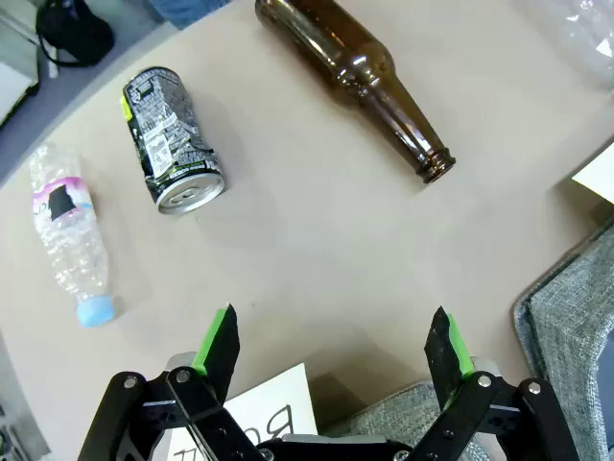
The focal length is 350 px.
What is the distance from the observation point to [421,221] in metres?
0.251

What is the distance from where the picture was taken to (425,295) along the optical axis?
0.797 ft

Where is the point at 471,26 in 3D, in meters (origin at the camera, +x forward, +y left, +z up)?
(0.268, -0.169, 0.207)

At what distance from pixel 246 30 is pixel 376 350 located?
0.962ft

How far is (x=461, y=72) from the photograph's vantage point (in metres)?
0.262

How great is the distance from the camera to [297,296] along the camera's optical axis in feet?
0.819

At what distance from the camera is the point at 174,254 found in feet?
0.842

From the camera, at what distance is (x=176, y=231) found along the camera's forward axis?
0.259 meters

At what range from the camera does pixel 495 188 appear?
0.818 ft

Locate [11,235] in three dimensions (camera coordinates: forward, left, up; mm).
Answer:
(264, 288, 2)

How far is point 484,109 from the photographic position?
258mm

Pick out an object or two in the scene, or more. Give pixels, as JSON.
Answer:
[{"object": "brown glass bottle", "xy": [355, 78]}, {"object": "dented black-silver can", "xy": [171, 139]}, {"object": "blue cap", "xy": [95, 311]}]

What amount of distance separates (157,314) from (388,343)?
0.175 meters

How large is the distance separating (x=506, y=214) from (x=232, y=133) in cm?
23.0

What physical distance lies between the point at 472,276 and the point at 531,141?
0.136 m
